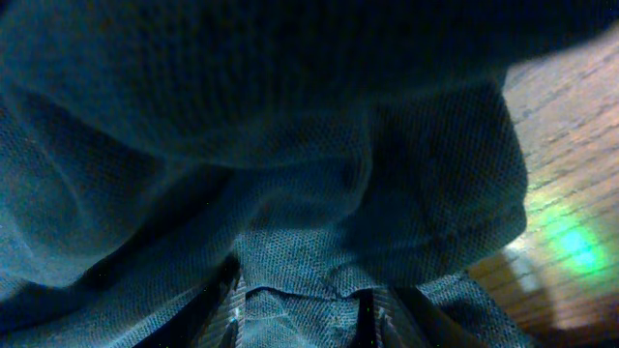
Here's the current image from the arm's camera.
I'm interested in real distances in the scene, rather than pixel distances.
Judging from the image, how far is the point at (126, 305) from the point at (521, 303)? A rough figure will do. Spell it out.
One hundred twenty-one millimetres.

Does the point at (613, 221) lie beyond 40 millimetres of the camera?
Yes.

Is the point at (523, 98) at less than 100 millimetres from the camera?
Yes.

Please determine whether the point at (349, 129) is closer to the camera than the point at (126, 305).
Yes.

